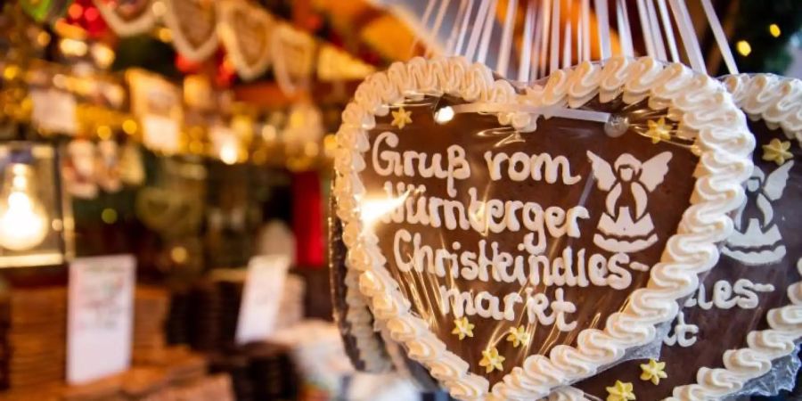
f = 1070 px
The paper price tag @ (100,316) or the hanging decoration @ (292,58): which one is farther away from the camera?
the hanging decoration

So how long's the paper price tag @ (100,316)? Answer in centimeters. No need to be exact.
17 cm

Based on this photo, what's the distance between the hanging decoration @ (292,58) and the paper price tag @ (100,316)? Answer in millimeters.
763 mm

